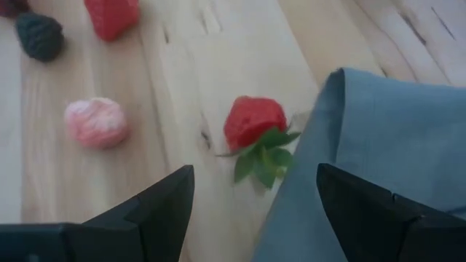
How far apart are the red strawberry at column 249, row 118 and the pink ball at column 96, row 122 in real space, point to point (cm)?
7.5 centimetres.
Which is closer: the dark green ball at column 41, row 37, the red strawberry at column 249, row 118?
The red strawberry.
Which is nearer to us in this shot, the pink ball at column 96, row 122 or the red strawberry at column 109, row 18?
The pink ball.
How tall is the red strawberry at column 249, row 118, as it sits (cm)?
2.9 centimetres.
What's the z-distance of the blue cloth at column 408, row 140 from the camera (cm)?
11.8 centimetres.
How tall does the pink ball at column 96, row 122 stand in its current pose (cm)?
2.4 centimetres.
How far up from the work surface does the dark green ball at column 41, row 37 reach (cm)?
2.0 centimetres.
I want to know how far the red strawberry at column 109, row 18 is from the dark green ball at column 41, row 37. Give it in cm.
4.1 centimetres.
